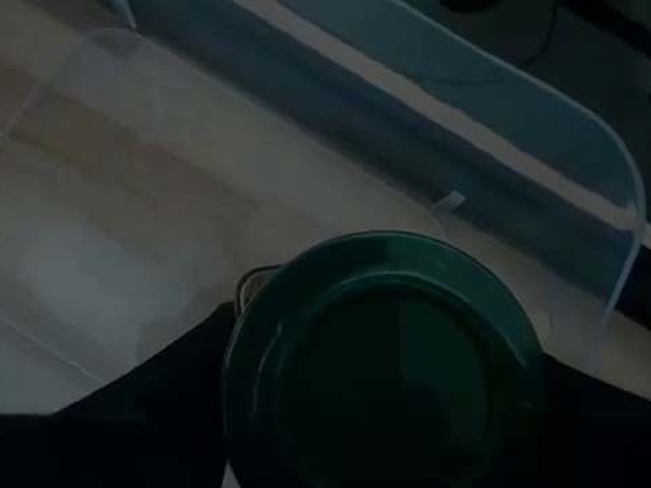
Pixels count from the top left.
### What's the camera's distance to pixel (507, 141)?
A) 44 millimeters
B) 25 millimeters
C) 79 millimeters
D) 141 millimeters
D) 141 millimeters

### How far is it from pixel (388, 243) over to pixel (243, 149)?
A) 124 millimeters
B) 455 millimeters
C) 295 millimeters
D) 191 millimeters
A) 124 millimeters

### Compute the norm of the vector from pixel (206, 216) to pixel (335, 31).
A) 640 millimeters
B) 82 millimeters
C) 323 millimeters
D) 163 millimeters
B) 82 millimeters

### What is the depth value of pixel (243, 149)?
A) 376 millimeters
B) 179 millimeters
B) 179 millimeters

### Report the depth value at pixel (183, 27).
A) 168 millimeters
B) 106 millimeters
A) 168 millimeters

